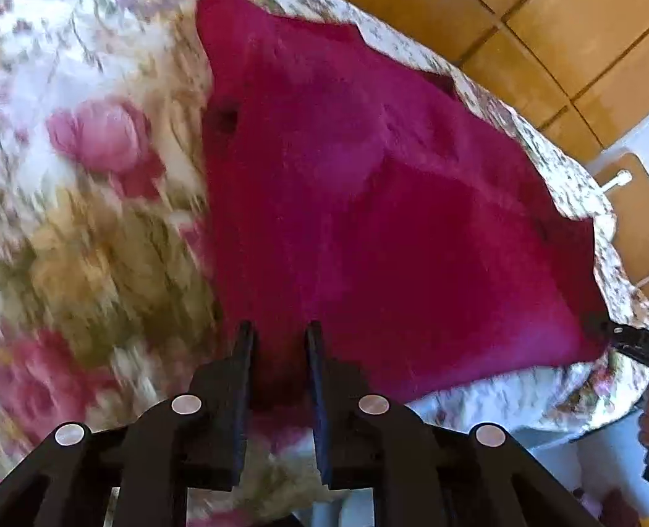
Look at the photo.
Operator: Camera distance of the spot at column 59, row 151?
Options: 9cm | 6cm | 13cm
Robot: 13cm
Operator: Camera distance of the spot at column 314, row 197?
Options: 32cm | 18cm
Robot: 18cm
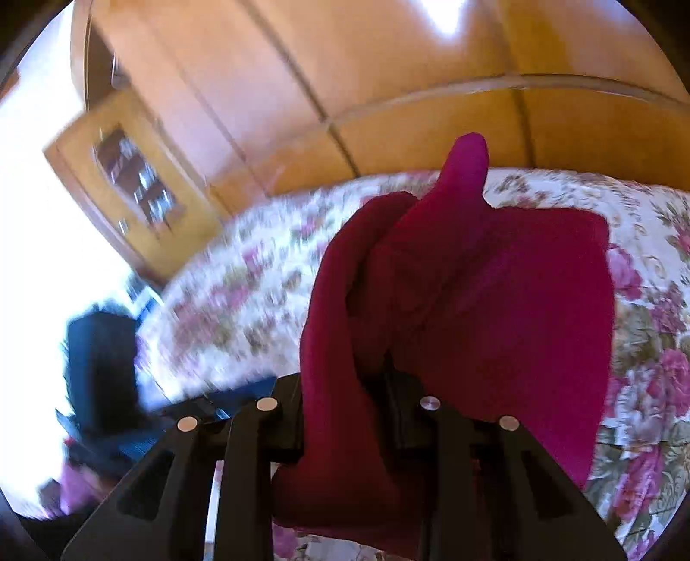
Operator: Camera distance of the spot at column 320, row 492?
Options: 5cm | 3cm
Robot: 5cm
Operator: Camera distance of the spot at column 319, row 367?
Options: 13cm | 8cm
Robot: 8cm
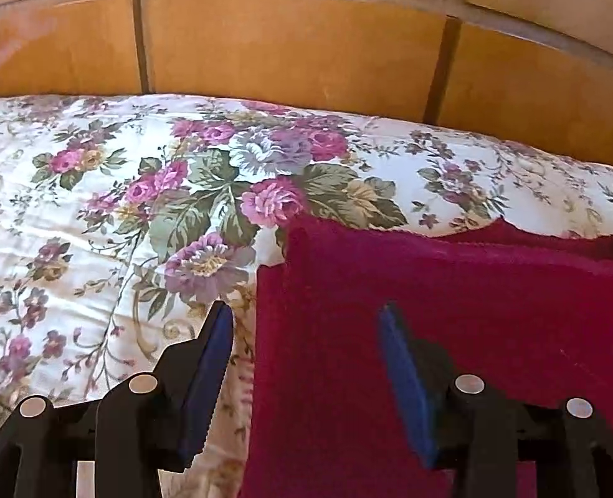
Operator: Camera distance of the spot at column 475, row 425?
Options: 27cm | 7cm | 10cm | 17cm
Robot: 7cm
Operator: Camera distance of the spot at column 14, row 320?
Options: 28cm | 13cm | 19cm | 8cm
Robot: 19cm
